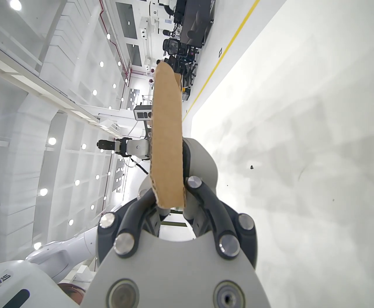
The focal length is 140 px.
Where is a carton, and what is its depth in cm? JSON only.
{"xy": [167, 131], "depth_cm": 8.5}
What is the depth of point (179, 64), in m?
3.161
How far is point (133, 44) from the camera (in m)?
6.168
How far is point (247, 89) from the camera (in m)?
0.315
